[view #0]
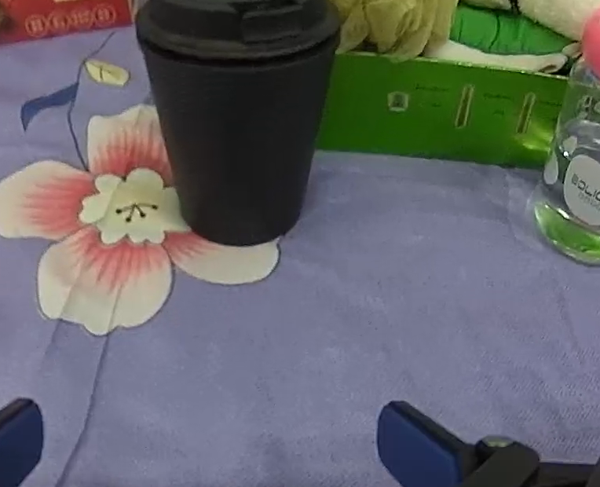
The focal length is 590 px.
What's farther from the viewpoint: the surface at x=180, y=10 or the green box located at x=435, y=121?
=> The green box located at x=435, y=121.
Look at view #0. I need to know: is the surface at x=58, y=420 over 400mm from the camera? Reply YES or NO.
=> NO.
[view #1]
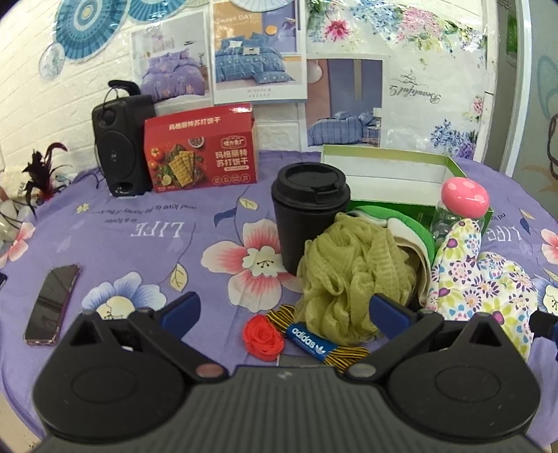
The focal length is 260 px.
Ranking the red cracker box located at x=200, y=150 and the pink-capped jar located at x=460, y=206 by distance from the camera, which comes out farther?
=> The red cracker box.
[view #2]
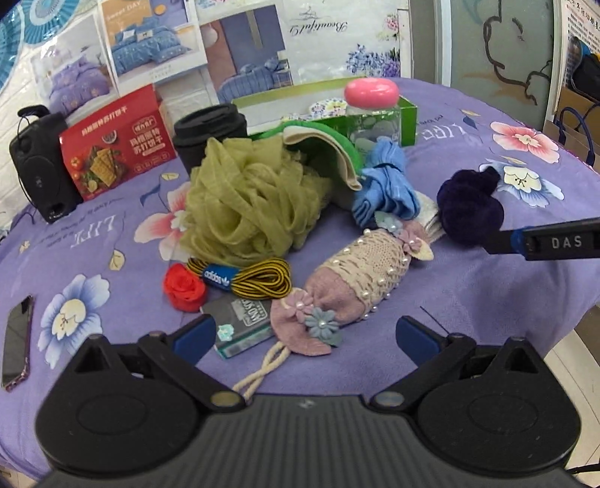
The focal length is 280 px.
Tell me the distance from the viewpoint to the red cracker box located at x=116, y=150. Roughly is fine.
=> ~413mm.
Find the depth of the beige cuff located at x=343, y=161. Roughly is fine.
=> ~221mm.
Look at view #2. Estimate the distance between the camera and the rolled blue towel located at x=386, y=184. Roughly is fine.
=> ~236mm.
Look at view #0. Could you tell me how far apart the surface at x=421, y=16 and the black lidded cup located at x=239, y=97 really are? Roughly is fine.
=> ~117mm.
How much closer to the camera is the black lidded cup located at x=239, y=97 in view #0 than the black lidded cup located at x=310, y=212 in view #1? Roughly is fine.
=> 33mm.
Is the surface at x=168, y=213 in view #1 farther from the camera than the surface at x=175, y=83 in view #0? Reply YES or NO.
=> YES.
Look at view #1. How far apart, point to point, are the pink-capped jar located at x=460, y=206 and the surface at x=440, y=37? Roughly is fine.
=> ~472mm.
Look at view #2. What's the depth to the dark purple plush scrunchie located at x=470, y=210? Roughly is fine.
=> ~217mm.
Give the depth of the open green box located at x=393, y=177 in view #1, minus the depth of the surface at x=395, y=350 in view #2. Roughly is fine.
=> 330mm.
